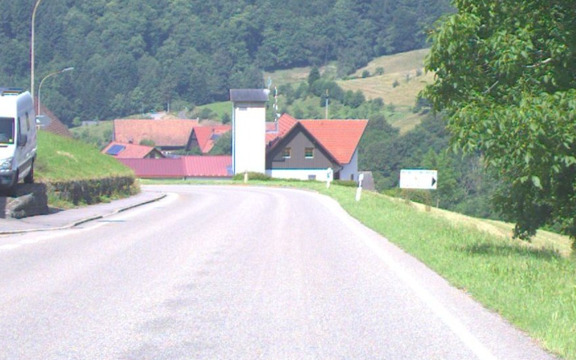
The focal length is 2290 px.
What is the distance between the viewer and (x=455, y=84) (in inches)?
1311

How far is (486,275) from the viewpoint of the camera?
28293mm

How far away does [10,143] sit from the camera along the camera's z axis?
61.0 metres

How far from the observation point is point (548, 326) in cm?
1994

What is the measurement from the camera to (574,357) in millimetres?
17577

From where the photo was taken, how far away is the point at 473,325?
20.8m
